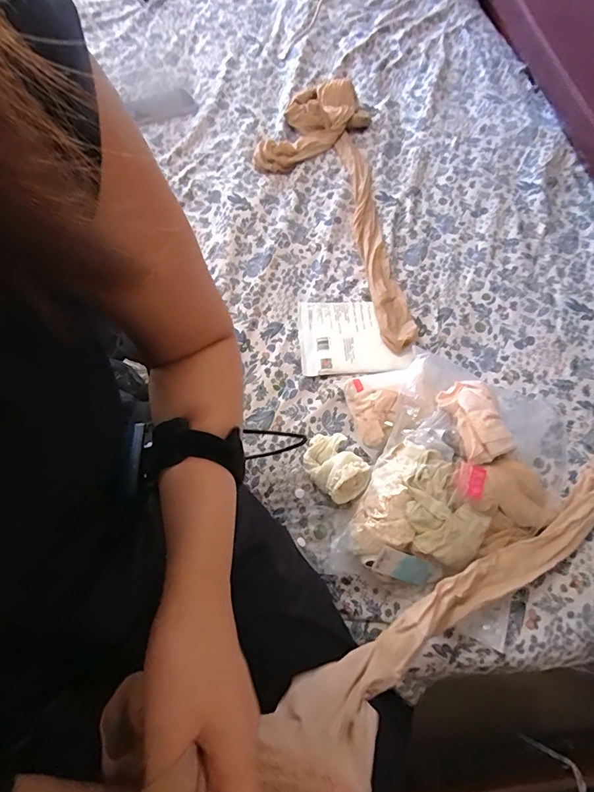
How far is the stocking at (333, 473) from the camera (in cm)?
56.0
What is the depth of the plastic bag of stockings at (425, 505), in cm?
53.1
